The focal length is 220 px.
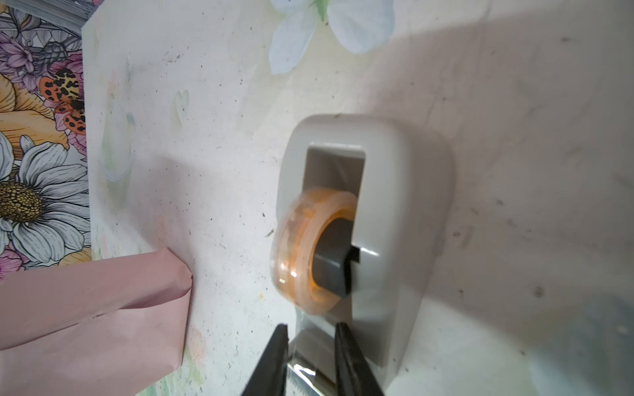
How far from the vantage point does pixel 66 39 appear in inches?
22.66

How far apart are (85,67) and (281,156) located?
708 millimetres

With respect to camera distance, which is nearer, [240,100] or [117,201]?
[240,100]

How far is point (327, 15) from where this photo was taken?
126mm

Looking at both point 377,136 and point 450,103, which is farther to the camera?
point 450,103

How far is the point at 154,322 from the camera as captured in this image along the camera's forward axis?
22.6 cm

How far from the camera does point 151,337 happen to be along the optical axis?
0.232 m

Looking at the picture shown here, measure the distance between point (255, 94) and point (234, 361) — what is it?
0.222m

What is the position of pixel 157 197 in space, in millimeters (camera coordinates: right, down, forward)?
(-213, -16, 307)

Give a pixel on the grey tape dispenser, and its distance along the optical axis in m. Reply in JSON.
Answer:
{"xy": [395, 205], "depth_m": 0.062}

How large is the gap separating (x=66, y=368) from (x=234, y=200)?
0.639ft

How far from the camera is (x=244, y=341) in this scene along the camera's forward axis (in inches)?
7.82

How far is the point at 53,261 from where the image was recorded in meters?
0.648

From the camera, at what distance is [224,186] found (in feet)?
0.666

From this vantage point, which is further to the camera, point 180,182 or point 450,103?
point 180,182

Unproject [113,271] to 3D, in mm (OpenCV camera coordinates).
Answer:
(-207, 59, 232)

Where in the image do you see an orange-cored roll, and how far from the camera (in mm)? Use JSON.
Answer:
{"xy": [309, 249], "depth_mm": 70}

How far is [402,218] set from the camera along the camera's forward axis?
63mm

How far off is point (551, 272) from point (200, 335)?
0.293 meters

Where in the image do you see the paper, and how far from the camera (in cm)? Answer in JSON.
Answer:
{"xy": [86, 309], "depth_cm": 18.9}
